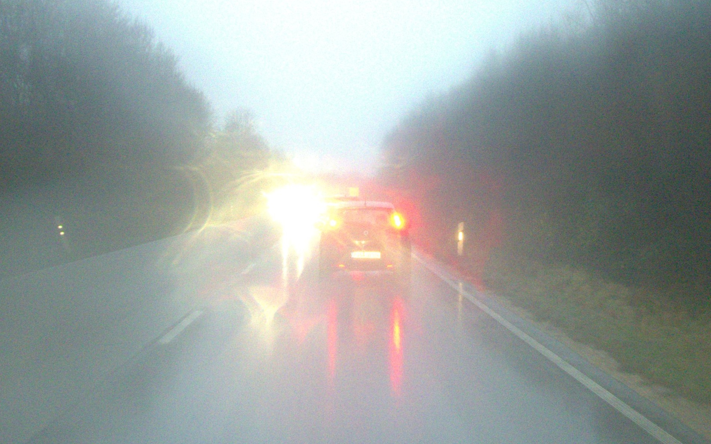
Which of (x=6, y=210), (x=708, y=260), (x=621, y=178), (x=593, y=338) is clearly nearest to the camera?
(x=593, y=338)

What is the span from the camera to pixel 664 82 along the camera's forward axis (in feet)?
102

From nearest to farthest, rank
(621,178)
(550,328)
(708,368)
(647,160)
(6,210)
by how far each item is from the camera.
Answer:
(708,368) → (550,328) → (647,160) → (621,178) → (6,210)

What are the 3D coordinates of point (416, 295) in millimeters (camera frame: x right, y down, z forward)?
(1041, 1253, 22268)

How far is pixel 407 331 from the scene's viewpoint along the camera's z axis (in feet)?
73.7

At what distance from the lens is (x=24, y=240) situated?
34.9 meters

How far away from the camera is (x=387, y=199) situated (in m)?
22.4

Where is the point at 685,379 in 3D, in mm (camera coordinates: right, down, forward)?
(2752, 1310, 10866)

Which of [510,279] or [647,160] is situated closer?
[510,279]

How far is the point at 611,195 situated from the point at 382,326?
10.7 meters

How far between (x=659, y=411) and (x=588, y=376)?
5.95 ft

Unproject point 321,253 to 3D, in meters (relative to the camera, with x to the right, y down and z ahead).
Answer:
(-0.59, 0.54, 22.41)

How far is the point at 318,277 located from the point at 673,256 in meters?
9.49

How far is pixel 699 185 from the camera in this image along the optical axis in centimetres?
2584

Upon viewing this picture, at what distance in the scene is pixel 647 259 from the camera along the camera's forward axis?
27.2 metres

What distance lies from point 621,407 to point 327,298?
12.9 metres

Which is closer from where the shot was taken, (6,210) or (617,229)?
(617,229)

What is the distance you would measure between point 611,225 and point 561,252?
6648mm

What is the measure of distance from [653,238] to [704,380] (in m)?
17.0

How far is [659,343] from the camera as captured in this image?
13.2 metres

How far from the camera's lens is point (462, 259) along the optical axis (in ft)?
102

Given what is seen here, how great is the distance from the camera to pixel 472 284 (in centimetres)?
3130

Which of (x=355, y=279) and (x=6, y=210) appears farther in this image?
(x=6, y=210)
